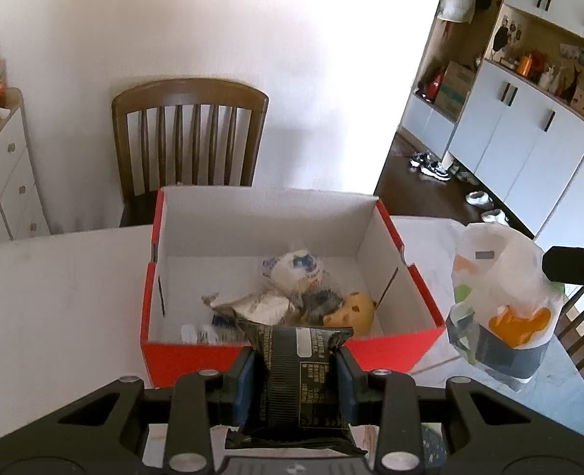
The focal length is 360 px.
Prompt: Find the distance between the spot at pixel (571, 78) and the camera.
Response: Roughly 168.1 cm

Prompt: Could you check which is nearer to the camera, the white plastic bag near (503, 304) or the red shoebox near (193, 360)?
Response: The white plastic bag

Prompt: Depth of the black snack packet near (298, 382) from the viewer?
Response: Roughly 12.1 cm

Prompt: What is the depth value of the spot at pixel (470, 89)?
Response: Roughly 223.4 cm

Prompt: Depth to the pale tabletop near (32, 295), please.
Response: Roughly 37.1 cm

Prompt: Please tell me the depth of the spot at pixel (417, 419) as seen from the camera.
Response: Roughly 7.0 cm

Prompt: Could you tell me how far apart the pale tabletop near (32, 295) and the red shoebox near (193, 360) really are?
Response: Roughly 27.3 cm

